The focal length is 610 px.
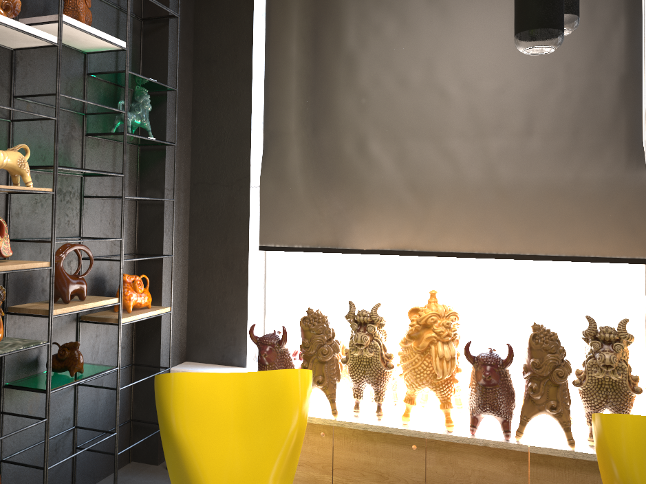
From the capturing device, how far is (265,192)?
382 cm

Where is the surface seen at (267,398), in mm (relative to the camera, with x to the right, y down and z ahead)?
(-223, 630, 2513)

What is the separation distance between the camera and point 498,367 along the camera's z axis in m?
2.76

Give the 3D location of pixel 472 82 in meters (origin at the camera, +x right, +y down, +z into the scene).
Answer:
(0.85, -0.91, 3.41)

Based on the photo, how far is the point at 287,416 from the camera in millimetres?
2489

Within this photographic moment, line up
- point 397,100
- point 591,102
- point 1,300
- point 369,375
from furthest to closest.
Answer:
point 397,100 > point 591,102 > point 369,375 > point 1,300

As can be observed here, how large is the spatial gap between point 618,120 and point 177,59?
8.27 ft

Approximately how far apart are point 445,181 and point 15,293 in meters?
2.31

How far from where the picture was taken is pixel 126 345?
3.72 meters

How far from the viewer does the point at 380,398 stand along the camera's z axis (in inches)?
120

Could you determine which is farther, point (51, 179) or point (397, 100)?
point (397, 100)

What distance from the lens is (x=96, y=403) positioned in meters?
3.48

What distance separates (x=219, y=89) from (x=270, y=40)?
18.1 inches

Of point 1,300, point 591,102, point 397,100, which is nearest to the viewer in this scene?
point 1,300

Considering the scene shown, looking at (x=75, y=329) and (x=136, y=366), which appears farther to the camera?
(x=136, y=366)

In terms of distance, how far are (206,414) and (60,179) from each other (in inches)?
59.0

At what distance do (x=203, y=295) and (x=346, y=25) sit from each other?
1937 millimetres

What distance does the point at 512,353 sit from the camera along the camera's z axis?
2729 mm

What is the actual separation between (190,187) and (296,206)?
0.76 meters

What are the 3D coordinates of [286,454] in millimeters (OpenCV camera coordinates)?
(-145, 837, 2473)

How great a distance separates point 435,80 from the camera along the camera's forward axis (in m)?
3.47

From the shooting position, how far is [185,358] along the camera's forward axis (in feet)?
13.2

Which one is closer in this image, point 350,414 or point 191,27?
point 350,414
